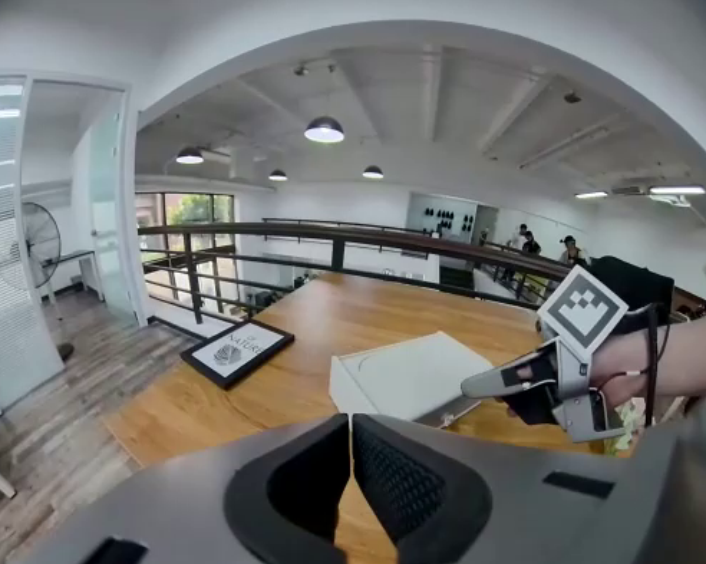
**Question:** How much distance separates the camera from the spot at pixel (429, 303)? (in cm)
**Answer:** 82.1 centimeters

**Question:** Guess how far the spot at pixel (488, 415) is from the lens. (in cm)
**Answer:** 29.8 centimeters

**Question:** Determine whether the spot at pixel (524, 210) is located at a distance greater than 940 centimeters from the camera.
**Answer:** nope

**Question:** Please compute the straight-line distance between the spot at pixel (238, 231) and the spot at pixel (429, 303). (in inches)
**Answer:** 49.4 inches

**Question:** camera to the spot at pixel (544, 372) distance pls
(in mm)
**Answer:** 165 millimeters

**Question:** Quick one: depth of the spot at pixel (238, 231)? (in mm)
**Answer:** 1340 millimeters

